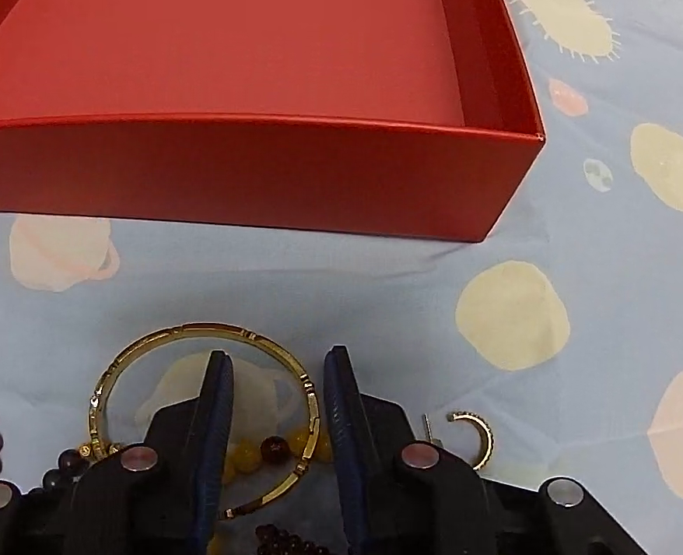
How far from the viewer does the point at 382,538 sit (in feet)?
0.221

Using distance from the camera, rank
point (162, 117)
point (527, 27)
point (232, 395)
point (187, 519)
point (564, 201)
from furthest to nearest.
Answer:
1. point (527, 27)
2. point (564, 201)
3. point (232, 395)
4. point (162, 117)
5. point (187, 519)

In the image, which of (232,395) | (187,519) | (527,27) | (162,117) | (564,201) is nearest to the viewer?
(187,519)

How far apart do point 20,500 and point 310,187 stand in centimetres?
9.6

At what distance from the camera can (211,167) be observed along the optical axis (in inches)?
4.49

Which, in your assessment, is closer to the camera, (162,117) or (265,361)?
(162,117)

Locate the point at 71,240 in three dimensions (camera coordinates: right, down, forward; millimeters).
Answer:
(-87, -11, 139)

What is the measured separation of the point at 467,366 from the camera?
0.422ft

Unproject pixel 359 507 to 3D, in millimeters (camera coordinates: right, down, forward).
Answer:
(4, 38, 73)

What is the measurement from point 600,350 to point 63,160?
0.164m

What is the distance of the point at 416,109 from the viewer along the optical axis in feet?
0.532

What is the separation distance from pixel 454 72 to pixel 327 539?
0.163m

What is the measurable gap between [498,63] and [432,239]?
56 mm

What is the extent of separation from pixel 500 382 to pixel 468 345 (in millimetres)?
14

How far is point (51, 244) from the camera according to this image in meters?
0.138

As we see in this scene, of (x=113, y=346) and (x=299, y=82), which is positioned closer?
(x=113, y=346)

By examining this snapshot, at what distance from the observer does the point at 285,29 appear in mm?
180

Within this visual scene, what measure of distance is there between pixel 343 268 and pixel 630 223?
104 millimetres

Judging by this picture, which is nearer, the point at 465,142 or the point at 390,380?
the point at 465,142

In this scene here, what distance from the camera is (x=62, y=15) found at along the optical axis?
189 mm

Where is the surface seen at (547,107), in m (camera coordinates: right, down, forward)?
(0.080, -0.062, 0.164)

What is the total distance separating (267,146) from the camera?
0.345ft

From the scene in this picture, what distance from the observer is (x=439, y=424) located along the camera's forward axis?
0.401ft
